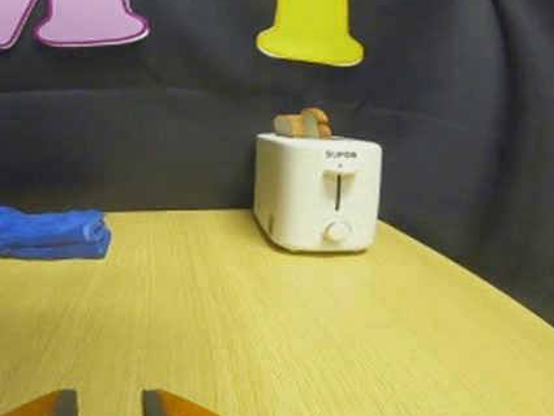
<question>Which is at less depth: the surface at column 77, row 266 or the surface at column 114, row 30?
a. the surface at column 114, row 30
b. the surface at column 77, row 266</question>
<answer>b</answer>
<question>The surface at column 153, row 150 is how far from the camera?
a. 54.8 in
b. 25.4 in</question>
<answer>b</answer>
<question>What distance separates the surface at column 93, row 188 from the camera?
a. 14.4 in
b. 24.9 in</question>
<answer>b</answer>
